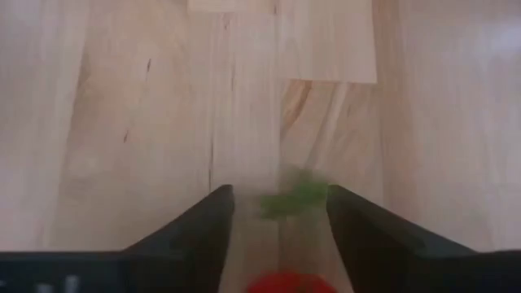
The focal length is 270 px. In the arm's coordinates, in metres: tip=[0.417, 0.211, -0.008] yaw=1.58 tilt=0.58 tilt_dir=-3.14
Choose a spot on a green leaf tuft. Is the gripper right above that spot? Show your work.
Green leaf tuft: pixel (295, 198)
Going straight down, the gripper lands at: (284, 193)
Offset right in the image: about 0.005 m
Offset up in the image: about -0.002 m
Image right, in the arm's axes = (cos(yaw), sin(yaw)) = (cos(1.58), sin(1.58)) = (-0.009, 1.000)
Image up, in the arm's axes = (-sin(yaw), cos(yaw)) = (-1.000, -0.009)
Move = offset right * image right + offset up * image up = 0.005 * (-0.009, 1.000) + (-0.002) * (-1.000, -0.009) = (0.002, 0.005) m
New position = tip + move = (0.417, 0.211) + (0.002, 0.005) = (0.419, 0.216) m
Distance to move = sqrt(0.002^2 + 0.005^2) = 0.005 m
Lined up (within 0.02 m)? 0.005 < 0.02, so yes
